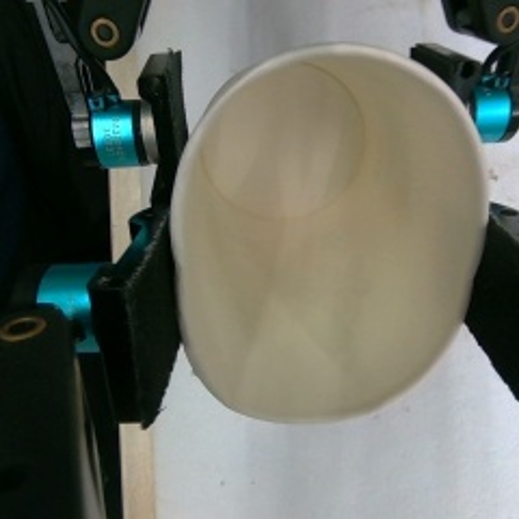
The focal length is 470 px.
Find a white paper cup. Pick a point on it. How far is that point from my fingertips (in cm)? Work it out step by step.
Where the fingertips would meet: at (322, 294), depth ≈ 11.2 cm
White paper cup: at (331, 204), depth ≈ 15.3 cm
Forward = object depth - fingertip depth = 15.3 - 11.2 = 4.1 cm
Right of the fingertips ≈ 0.7 cm
Down from the fingertips ≈ -2.6 cm
Straight-line distance = √(forward² + right² + down²) = √(4.1² + 0.7² + (-2.6)²) = 4.9 cm
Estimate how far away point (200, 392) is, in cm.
20.2
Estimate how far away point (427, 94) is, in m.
0.090
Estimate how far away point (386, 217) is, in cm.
13.2
